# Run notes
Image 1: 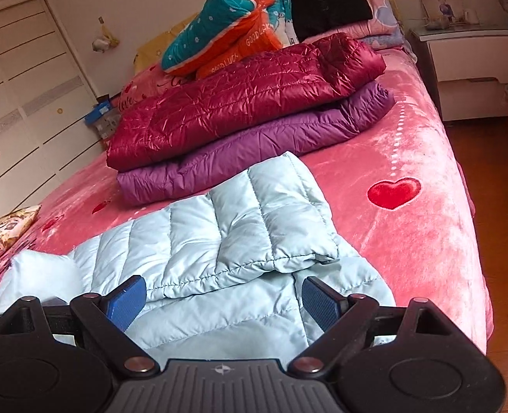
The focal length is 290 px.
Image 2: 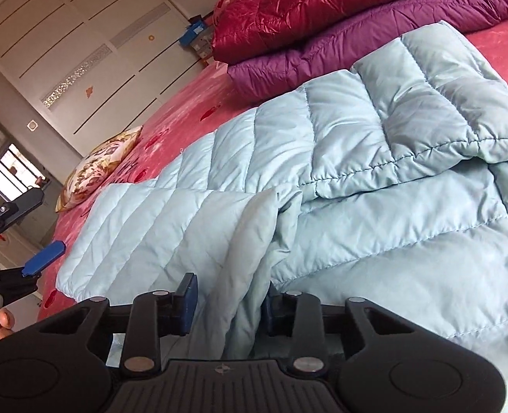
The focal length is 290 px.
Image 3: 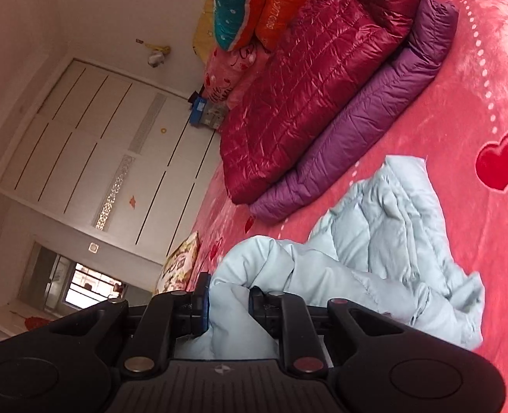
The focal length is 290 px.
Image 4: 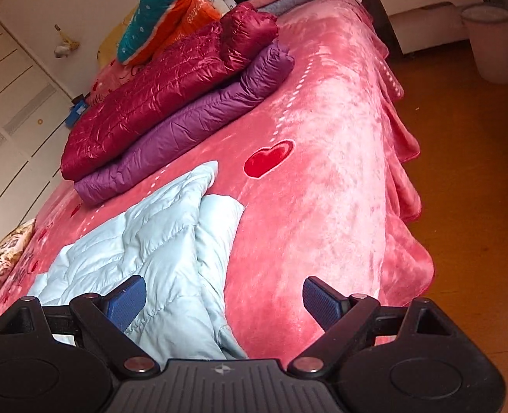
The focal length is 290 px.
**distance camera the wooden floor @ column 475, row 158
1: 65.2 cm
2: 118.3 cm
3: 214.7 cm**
1

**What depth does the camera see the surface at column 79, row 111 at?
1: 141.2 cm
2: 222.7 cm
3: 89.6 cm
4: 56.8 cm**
2

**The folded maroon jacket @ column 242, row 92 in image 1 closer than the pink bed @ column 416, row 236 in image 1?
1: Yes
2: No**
2

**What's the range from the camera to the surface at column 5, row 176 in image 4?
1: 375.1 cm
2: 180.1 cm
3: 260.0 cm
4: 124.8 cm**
2

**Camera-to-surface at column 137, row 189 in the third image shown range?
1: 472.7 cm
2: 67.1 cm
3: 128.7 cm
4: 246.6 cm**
4

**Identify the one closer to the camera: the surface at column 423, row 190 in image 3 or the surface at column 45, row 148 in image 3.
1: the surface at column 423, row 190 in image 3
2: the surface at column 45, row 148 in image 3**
1

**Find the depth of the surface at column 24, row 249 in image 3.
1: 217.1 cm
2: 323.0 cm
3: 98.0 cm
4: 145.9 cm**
1

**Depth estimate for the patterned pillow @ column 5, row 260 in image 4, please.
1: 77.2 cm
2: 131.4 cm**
1

